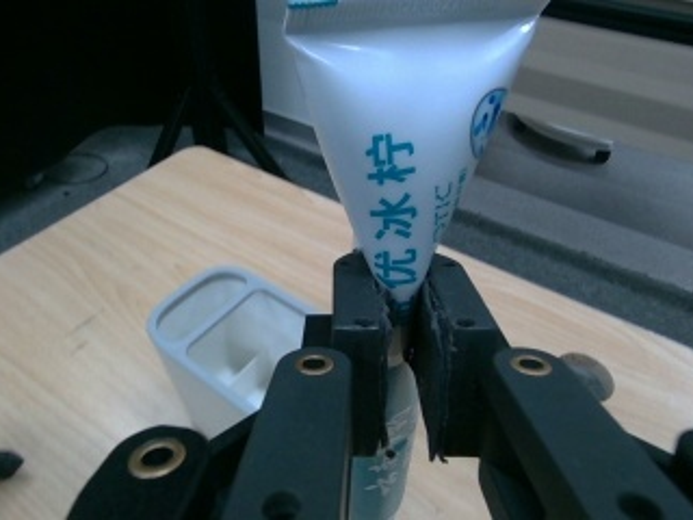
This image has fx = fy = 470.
Can you measure the spot at pixel (113, 291) to the tube at (412, 139) in mm? Roughly is fine. 455 mm.
Compared with the spot at pixel (200, 380), is the tube at (412, 139) farther from the camera? (Y/N) N.
Measured from the camera, is the spot at pixel (113, 291) farther than the spot at pixel (115, 135)? (Y/N) N.
Check: the spot at pixel (579, 219) nearer than 3300 mm to camera? (Y/N) Y.
